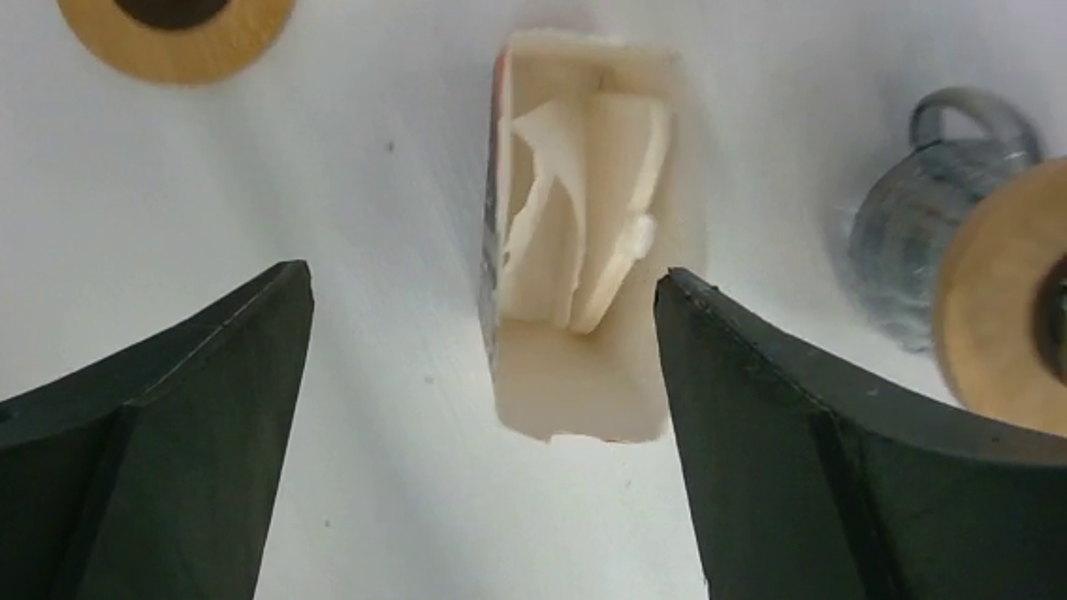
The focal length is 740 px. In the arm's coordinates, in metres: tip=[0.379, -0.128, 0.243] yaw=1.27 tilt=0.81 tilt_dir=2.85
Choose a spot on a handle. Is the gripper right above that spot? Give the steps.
Handle: at (994, 115)
Where the gripper would land: (492, 203)
Gap right in the picture ≈ 0.249 m
Gap up in the picture ≈ 0.042 m
Picture right, in the arm's axes = (cos(yaw), sin(yaw)) = (cos(1.27), sin(1.27)) = (0.296, 0.955)
Picture up, in the arm's axes = (-sin(yaw), cos(yaw)) = (-0.955, 0.296)
Move = gap right × picture right + gap up × picture up = 0.249 × (0.296, 0.955) + 0.042 × (-0.955, 0.296) = (0.034, 0.250) m
Target = tip + move = (0.379, -0.128) + (0.034, 0.250) = (0.413, 0.122) m
Length of the move = √(0.034² + 0.250²) = 0.252 m
Lined up (within 0.02 m)? 0.252 ≥ 0.02, so no
